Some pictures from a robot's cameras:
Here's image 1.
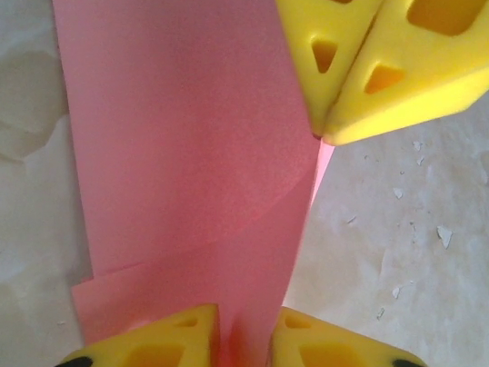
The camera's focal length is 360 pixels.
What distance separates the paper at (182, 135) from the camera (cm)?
12.6 centimetres.
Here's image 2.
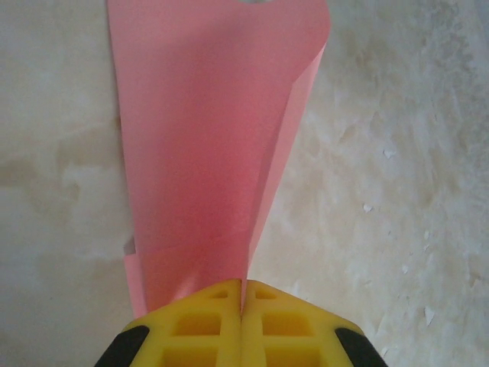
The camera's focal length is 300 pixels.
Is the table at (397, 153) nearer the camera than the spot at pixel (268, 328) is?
Nope.
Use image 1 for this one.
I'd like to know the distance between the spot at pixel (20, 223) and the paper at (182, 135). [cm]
5.7 centimetres.
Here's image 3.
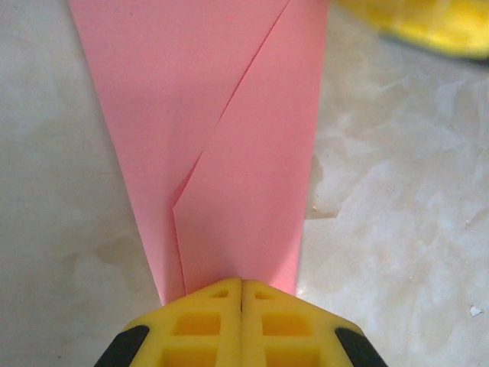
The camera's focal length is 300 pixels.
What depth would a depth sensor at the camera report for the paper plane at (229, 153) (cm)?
9.1 centimetres.
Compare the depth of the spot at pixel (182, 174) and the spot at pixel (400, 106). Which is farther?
The spot at pixel (400, 106).
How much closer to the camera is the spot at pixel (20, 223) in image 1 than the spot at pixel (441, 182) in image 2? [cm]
16.7 centimetres.
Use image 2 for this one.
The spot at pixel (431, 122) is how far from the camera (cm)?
26.9 centimetres.
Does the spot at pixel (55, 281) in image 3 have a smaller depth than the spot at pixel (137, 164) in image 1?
Yep.
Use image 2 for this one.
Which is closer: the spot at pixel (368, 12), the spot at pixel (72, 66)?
The spot at pixel (72, 66).
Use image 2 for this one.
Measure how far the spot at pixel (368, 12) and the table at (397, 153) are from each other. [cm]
11.0 centimetres.
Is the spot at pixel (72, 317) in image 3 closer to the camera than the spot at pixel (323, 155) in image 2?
Yep.
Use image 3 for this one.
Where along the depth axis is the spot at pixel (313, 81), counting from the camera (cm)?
10.3 centimetres.
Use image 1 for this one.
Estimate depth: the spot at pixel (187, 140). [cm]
12.6 centimetres.
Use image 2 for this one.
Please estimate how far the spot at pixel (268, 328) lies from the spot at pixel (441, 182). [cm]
25.7 centimetres.
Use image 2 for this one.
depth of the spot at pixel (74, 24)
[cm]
9.5 centimetres.
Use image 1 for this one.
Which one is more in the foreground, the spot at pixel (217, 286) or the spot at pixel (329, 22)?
The spot at pixel (329, 22).
